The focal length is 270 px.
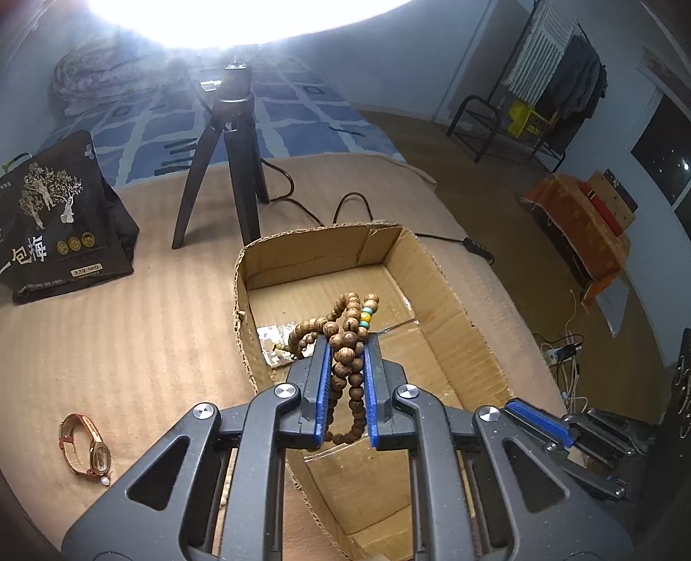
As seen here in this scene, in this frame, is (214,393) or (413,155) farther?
(413,155)

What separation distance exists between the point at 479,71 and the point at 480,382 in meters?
2.21

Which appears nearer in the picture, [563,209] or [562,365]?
[562,365]

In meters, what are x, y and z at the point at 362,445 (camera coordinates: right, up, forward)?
(0.013, -0.141, 0.184)

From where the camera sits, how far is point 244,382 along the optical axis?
0.650ft

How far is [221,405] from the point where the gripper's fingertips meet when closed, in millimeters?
136

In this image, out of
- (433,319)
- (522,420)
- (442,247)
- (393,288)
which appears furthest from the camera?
(442,247)

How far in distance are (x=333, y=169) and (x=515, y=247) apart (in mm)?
1008

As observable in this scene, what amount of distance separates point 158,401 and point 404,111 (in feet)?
6.61

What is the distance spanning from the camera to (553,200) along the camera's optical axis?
1.11 meters

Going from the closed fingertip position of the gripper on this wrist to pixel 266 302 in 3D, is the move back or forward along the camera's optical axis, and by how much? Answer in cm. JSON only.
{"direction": "forward", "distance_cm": 10.9}

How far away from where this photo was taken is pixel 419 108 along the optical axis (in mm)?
1635

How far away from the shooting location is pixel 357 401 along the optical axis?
10.3cm

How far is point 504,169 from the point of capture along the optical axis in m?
1.61

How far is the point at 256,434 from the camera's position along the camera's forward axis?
5.7 centimetres

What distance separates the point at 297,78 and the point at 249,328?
92.4 cm

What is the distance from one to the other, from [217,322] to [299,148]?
1.124 feet

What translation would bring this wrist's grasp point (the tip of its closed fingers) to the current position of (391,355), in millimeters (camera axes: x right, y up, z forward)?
(42, -44, 110)

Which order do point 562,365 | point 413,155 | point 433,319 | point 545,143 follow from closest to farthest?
point 433,319 → point 562,365 → point 413,155 → point 545,143

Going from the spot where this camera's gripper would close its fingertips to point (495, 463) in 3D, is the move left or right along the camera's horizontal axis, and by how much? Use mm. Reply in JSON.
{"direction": "right", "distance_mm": 36}

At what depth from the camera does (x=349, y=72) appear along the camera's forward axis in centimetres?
126.4

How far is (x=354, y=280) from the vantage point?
0.28 meters

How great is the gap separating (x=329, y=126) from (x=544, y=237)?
1.35 metres

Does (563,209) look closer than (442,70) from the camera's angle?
Yes

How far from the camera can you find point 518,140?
150.5cm

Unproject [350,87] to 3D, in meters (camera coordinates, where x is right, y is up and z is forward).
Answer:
(0.023, 1.138, 1.362)

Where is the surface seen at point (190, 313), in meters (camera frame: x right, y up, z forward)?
(-0.147, -0.039, 0.219)
